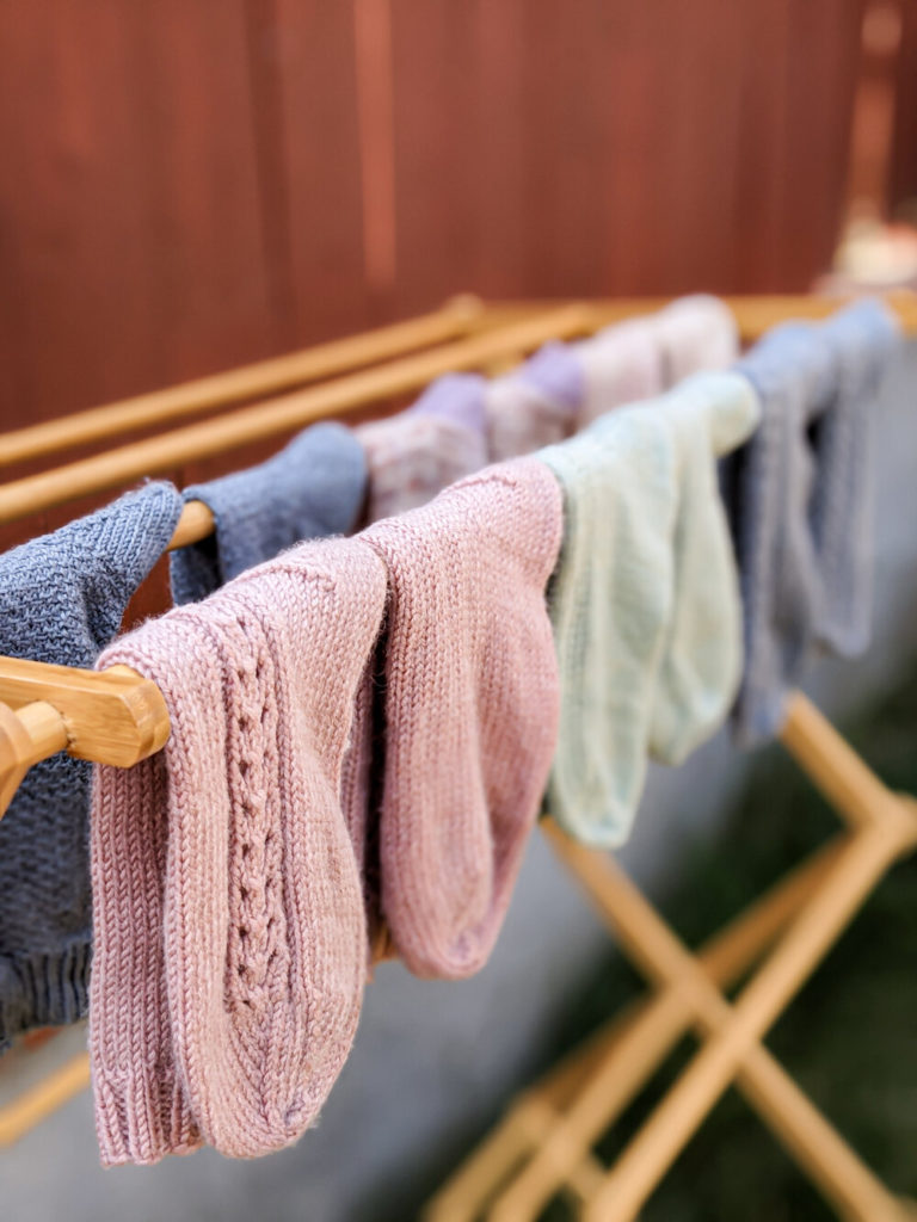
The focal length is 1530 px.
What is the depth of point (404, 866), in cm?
61.2
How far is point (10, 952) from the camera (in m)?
0.615
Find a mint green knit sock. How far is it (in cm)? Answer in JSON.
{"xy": [610, 616], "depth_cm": 69.4}
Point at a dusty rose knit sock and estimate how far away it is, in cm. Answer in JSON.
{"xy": [233, 868], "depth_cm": 52.4}
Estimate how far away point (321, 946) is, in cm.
54.5
